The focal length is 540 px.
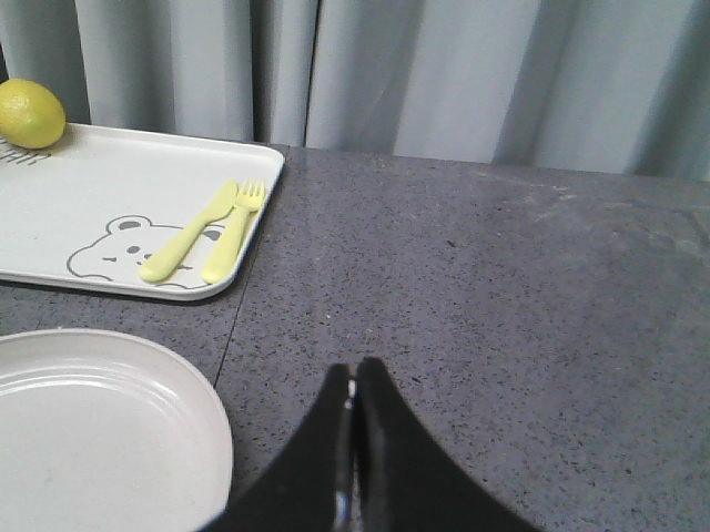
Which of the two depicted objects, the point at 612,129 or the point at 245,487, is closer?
the point at 245,487

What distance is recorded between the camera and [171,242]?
1.435ft

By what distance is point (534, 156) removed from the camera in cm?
69.8

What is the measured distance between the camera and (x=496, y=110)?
2.073 feet

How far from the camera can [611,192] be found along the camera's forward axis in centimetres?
61.6

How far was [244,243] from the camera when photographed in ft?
1.424

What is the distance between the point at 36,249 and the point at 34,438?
0.604 ft

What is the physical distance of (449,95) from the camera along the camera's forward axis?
641mm

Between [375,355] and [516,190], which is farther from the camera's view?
[516,190]

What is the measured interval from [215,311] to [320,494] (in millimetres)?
332

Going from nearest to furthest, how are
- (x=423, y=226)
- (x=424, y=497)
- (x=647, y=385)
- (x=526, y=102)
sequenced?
(x=424, y=497) < (x=647, y=385) < (x=423, y=226) < (x=526, y=102)

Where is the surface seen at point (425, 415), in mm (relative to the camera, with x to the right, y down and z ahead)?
(44, 97, 326)

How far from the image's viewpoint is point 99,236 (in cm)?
44.5

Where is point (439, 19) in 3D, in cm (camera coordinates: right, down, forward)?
(9.6, -25.5, 60.0)

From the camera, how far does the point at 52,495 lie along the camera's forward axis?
0.867ft

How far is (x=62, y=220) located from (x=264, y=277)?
184 millimetres

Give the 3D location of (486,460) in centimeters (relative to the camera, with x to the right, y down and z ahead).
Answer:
(7.4, 11.5, 30.4)

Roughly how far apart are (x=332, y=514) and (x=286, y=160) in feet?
1.863

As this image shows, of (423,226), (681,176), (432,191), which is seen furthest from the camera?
(681,176)

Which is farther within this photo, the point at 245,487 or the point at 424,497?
the point at 245,487

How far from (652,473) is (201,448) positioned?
247mm

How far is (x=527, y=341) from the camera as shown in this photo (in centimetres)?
39.0

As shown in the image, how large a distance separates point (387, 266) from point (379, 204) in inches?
4.26
